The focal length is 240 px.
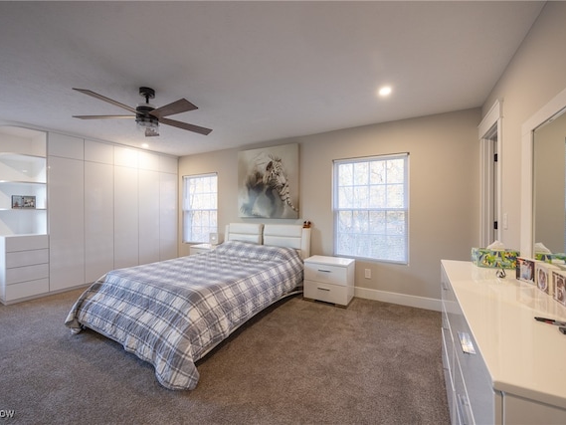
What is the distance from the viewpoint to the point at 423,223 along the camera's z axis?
318 centimetres

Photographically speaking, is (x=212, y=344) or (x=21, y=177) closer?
(x=212, y=344)

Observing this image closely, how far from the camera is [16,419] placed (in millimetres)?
1468

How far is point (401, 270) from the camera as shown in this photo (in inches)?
130

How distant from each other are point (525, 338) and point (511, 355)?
0.54 feet

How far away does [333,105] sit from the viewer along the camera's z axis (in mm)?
2838

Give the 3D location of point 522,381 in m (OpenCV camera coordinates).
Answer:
(0.64, 0.45, 0.65)

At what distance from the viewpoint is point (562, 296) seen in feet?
3.63

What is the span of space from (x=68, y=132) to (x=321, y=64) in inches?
159

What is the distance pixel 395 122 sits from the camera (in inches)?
131

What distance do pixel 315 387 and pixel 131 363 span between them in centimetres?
156

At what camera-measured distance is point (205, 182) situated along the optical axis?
516cm

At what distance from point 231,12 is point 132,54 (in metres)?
0.93

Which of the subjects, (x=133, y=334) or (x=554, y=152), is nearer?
(x=554, y=152)

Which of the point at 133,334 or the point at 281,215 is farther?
the point at 281,215

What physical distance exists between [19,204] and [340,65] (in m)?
4.90

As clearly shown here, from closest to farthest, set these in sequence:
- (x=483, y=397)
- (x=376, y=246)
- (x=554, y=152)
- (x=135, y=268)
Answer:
(x=483, y=397) → (x=554, y=152) → (x=135, y=268) → (x=376, y=246)

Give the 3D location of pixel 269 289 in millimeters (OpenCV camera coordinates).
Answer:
(-170, 909, 2842)

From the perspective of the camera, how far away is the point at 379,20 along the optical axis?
157 cm

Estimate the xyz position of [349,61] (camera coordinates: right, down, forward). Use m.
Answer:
(0.55, -1.25, 2.00)

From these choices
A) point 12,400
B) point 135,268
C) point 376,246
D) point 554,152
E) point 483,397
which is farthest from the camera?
point 376,246

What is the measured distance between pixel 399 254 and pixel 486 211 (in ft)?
3.58

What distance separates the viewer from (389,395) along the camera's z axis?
5.64ft
